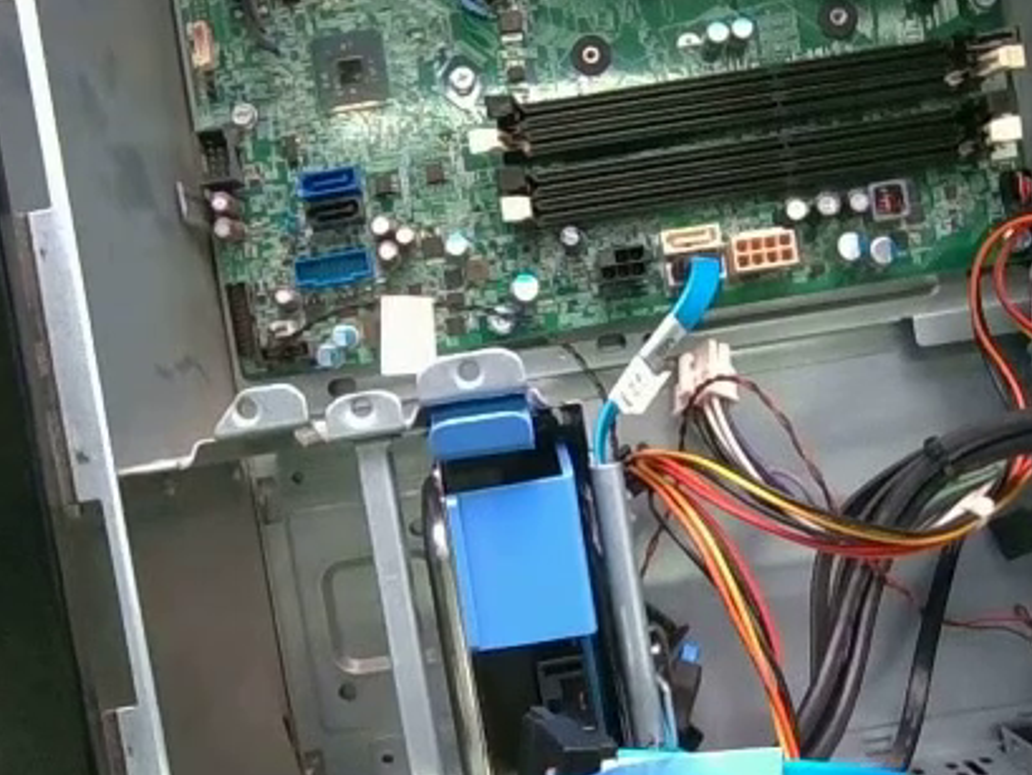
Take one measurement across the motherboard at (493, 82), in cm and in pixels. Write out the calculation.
Actual span ≈ 24.3 cm
Edges: (193, 100), (1009, 52)
Span in the image = sqrt((1009 - 193)^2 + (100 - 52)^2) = 817 px
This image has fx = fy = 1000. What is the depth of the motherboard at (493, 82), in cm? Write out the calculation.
Depth = focal length * actual span / span in the image = 1000 * 24.3 / 817 = 29.7 cm
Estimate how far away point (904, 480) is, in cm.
26.8
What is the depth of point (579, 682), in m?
0.169
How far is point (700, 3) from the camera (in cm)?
30.4
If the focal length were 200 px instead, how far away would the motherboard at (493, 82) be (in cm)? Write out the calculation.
Depth = focal length * actual span / span in the image = 200 * 24.3 / 817 = 5.9 cm
